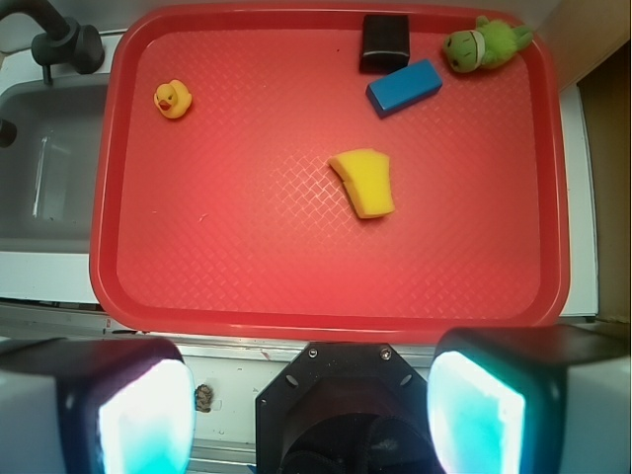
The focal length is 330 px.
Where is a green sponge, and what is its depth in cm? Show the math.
Location: (488, 45)
Opposite edges: (450, 65), (512, 27)
Size in pixels = sqrt((512 - 450)^2 + (65 - 27)^2) = 73 px
Real size ≈ 6.3 cm
Distance from the camera = focal length * real size / size in pixels = 330 * 6.3 / 73 = 28.5 cm
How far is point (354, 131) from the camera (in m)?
0.29
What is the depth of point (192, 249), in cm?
28.6
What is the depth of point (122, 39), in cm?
29.6
